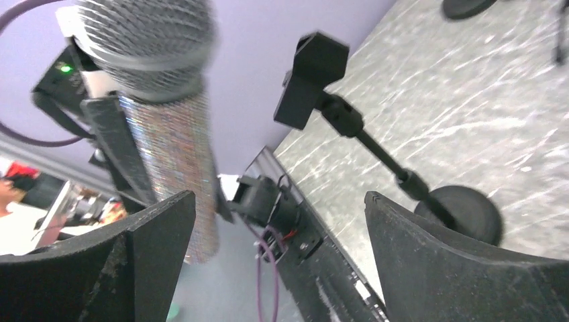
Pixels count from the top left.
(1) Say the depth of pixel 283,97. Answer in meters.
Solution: 0.219 m
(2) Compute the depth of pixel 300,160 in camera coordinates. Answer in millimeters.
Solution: 708 mm
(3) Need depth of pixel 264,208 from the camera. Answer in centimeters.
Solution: 52.0 cm
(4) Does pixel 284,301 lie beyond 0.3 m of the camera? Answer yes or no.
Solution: yes
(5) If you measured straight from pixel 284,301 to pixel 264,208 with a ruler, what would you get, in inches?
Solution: 6.8 in
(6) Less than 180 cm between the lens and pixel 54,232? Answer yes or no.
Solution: yes
